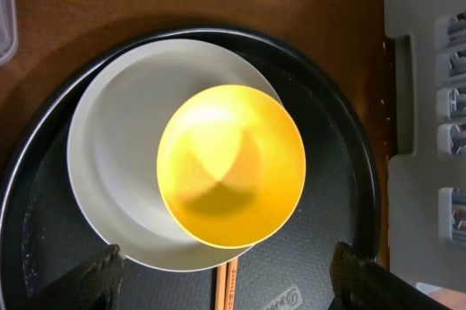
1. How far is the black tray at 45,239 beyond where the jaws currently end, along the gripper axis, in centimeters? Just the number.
8.9
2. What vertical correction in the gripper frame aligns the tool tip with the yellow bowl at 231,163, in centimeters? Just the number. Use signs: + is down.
4.5
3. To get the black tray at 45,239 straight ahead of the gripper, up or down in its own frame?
down
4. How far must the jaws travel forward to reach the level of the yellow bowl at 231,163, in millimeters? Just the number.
159
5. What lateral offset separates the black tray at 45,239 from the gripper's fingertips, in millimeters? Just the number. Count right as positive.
-135
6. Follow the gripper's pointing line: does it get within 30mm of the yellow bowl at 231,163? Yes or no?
No
